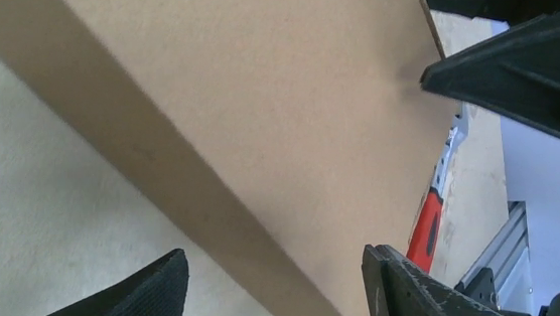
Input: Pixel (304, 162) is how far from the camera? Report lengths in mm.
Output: 172mm.
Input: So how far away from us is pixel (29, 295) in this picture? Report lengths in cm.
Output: 15.3cm.
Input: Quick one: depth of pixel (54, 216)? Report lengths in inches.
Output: 6.3in.
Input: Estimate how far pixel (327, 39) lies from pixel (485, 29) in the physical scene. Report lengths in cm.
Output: 45.0cm.
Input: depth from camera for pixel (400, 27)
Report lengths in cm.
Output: 23.5cm.
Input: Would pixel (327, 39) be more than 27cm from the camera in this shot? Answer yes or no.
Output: No.
